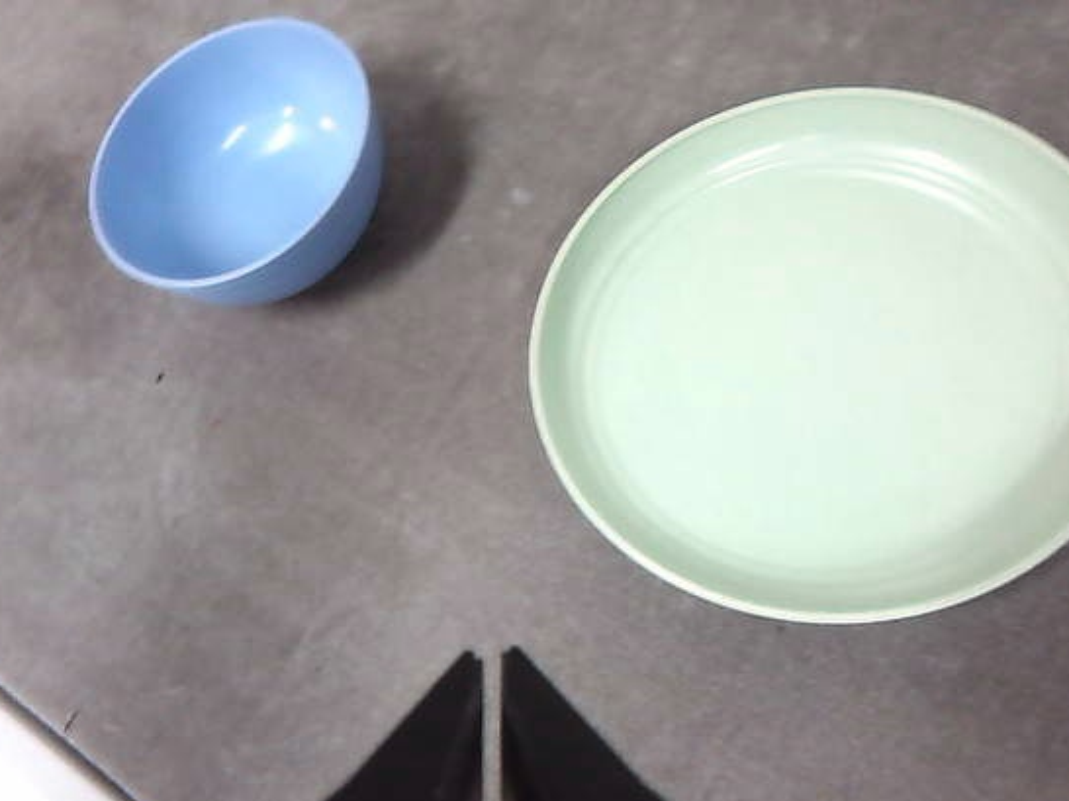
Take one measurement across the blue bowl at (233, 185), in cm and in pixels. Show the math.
Real span ≈ 13.1 cm
Edge pixels: (94, 160), (380, 160)
Apparent span = 380 − 94 = 286 px
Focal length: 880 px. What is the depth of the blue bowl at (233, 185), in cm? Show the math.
Depth = focal length × real span / apparent span = 880 × 13.1 / 286 = 40.3 cm
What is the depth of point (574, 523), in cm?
33.4
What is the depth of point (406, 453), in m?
0.366
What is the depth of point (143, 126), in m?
0.411
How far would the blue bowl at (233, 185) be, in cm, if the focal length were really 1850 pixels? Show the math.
Depth = focal length × real span / apparent span = 1850 × 13.1 / 286 = 84.7 cm
